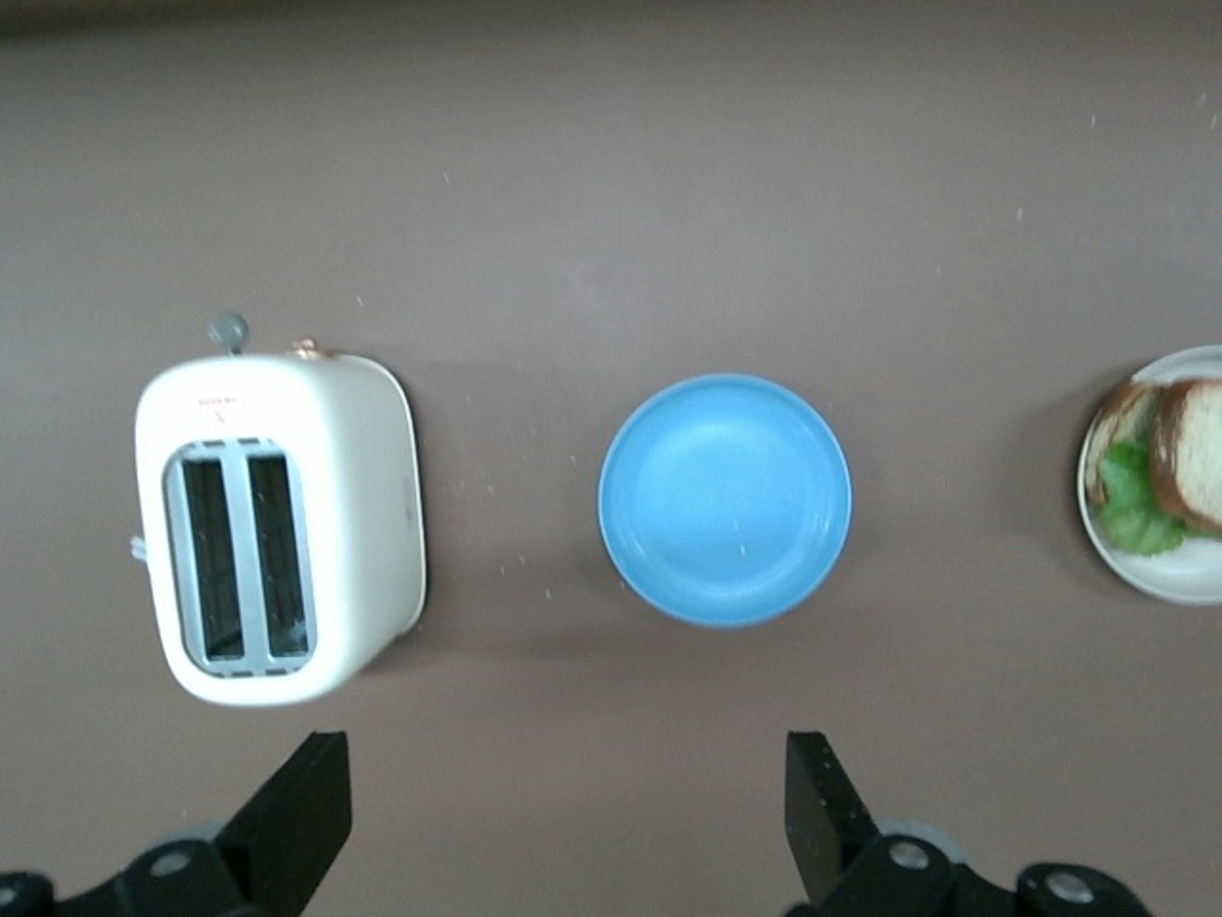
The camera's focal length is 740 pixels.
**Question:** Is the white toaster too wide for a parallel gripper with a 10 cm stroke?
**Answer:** Yes

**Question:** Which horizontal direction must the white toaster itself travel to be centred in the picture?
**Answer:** Right

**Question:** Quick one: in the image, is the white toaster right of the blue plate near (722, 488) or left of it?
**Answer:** Left

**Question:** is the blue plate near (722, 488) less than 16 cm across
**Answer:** No

